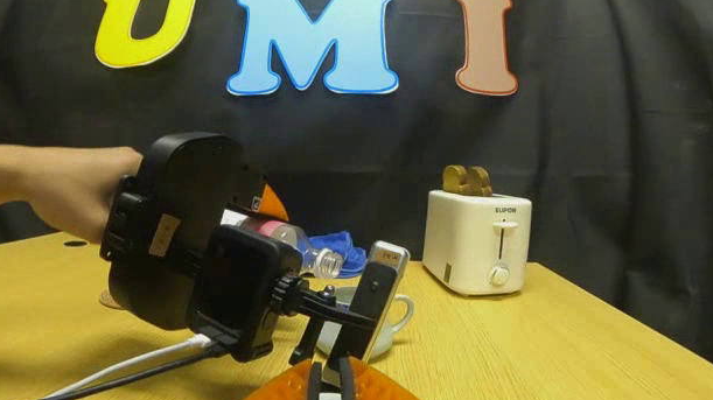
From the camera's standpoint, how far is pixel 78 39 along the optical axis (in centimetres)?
68.8

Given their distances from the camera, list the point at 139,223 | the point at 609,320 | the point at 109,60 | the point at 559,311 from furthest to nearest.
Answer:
the point at 109,60
the point at 559,311
the point at 609,320
the point at 139,223

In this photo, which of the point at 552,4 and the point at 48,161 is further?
the point at 552,4

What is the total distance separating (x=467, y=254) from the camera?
1.727 ft

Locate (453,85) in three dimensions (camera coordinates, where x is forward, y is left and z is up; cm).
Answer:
(73.6, -20.7, 27.1)

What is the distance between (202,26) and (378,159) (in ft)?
1.729

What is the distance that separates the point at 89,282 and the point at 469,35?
90.8 cm

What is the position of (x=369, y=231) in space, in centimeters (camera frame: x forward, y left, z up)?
(76.3, -2.7, -7.3)

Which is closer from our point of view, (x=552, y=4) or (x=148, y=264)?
(x=148, y=264)

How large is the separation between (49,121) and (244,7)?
59.8 cm

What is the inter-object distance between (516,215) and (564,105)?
0.421m

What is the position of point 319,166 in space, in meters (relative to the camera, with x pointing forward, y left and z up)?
(0.743, 0.074, 0.077)

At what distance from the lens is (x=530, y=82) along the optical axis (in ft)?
2.429

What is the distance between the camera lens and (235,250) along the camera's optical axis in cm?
18.3

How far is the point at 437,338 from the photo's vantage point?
38.9 centimetres

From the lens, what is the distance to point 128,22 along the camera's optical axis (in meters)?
0.691

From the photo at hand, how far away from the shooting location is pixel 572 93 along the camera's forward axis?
28.41 inches

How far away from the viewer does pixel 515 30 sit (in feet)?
2.397

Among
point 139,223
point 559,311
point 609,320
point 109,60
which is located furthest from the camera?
point 109,60

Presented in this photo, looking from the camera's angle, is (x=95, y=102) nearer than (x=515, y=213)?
No

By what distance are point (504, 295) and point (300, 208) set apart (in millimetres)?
439

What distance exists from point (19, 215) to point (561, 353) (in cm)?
120.2

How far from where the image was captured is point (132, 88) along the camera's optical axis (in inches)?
27.96
